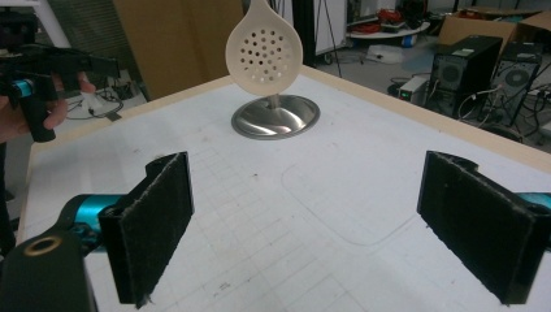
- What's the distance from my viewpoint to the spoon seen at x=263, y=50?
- 0.40 metres
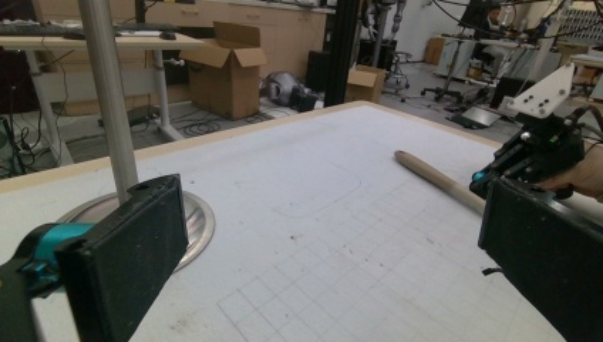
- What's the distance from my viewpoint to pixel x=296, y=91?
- 2.56 metres
